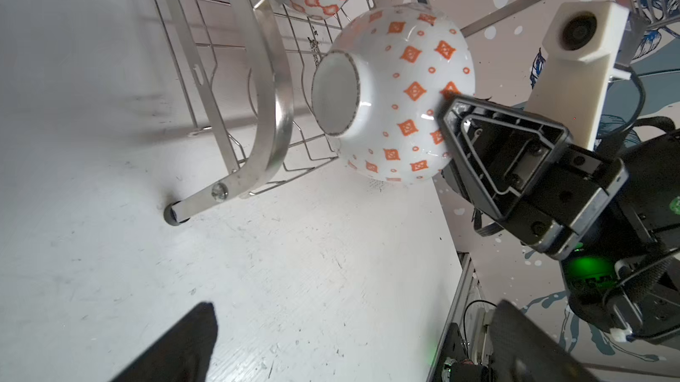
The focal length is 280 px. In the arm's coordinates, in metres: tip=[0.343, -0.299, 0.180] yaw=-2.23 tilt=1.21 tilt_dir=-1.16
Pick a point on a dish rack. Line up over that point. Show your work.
Dish rack: at (275, 111)
Going straight down, the gripper lands at: (148, 319)
Gap right in the picture ≈ -0.025 m (as if seen from straight overhead; perspective puts the point's pixel right of the landing spot)
Gap up in the picture ≈ 0.074 m
Picture right, in the arm's axes = (cos(yaw), sin(yaw)) = (cos(-2.23), sin(-2.23)) = (-0.612, -0.790)
Picture up, in the arm's axes = (-sin(yaw), cos(yaw)) = (0.790, -0.612)
Move = gap right * picture right + gap up * picture up = -0.025 * (-0.612, -0.790) + 0.074 * (0.790, -0.612) = (0.074, -0.026) m
Goal = tip + move = (0.343, -0.299) + (0.074, -0.026) = (0.417, -0.325) m
Distance to move = sqrt(0.074^2 + (-0.026)^2) = 0.078 m
Lined up before the move (within 0.02 m)? 0.078 >= 0.02, so no
